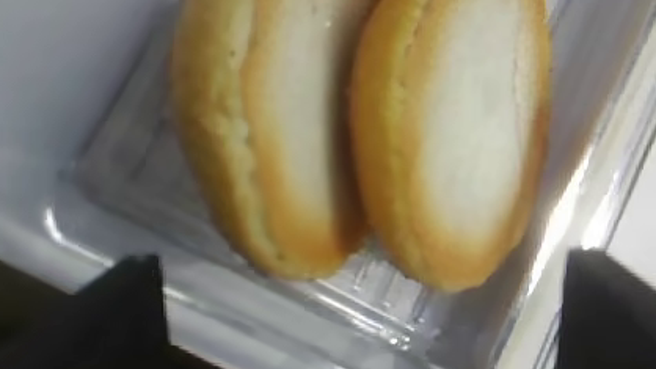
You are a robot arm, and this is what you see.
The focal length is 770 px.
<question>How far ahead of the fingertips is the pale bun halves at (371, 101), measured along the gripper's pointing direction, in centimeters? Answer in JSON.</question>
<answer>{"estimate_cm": 6.8}</answer>
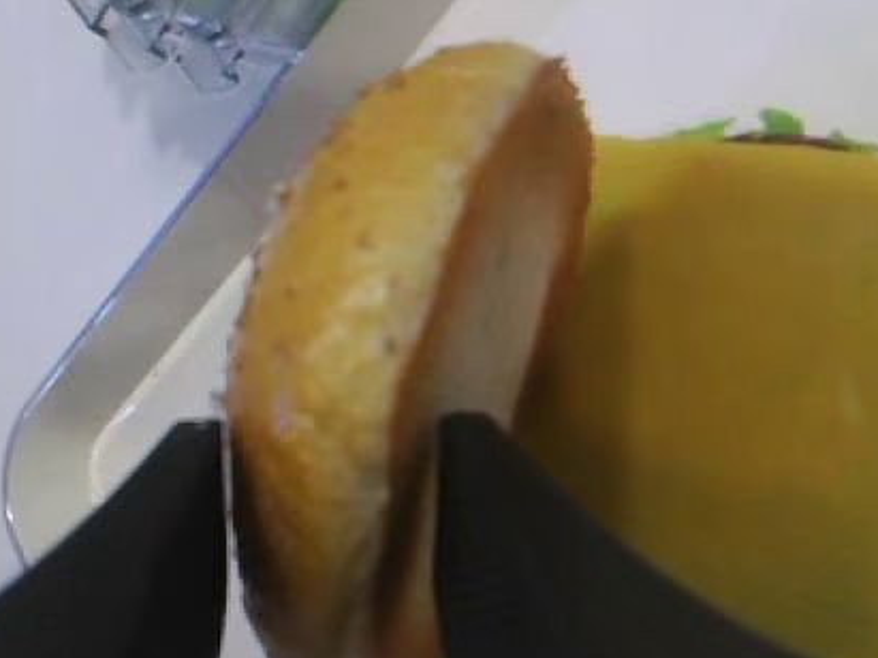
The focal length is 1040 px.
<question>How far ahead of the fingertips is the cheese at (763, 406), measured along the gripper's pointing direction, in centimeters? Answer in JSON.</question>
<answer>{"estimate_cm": 3.2}</answer>
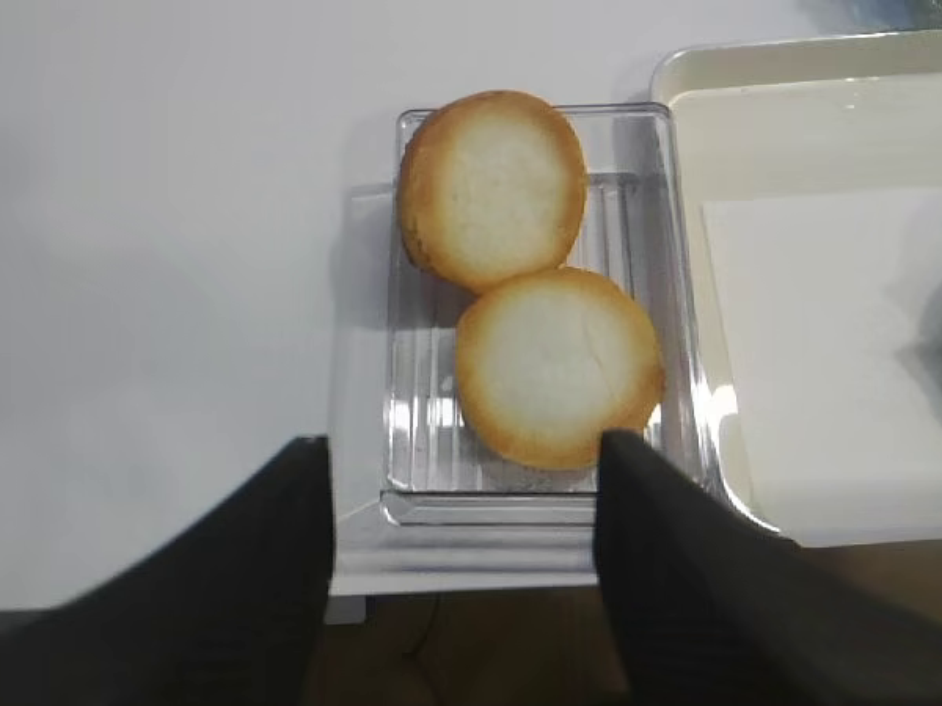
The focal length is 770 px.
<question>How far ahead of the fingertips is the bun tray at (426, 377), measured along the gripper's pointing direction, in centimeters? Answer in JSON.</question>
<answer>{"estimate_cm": 24.6}</answer>
